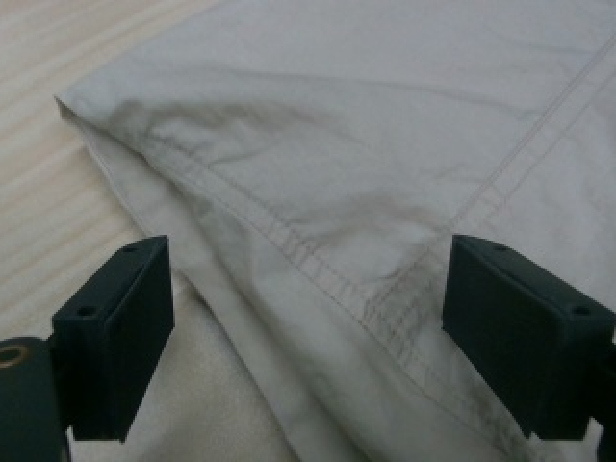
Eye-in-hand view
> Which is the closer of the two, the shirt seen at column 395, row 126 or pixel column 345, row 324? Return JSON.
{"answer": "pixel column 345, row 324"}
